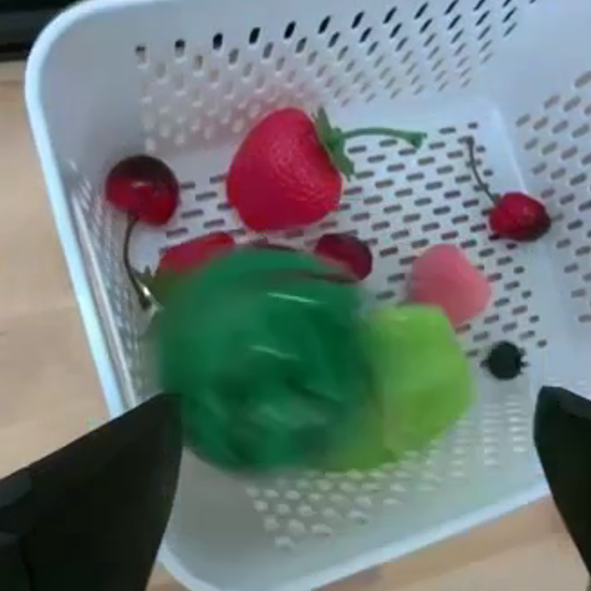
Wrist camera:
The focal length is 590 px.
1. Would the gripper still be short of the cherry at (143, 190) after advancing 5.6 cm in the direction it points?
Yes.
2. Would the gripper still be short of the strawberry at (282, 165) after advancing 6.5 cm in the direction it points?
Yes.
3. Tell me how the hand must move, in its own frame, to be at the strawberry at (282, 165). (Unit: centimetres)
left 1.7; up 3.5; forward 11.0
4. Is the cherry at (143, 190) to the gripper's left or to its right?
left
